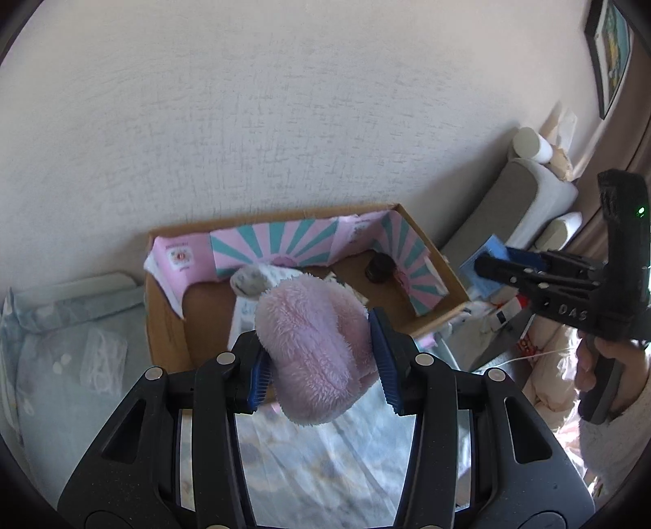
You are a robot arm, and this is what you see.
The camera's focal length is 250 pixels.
depth from camera for the spot at column 273, row 92
In centimeters, please.
19.0 cm
distance from camera to the spot at column 269, row 439, in centimeters?
22.5 cm
What depth does the camera see the spot at column 392, row 261 at, in centimeters?
35.5 cm
What's the spatial distance between the spot at column 301, row 329 and the spot at column 177, row 421, in centimeters?
5.9 cm
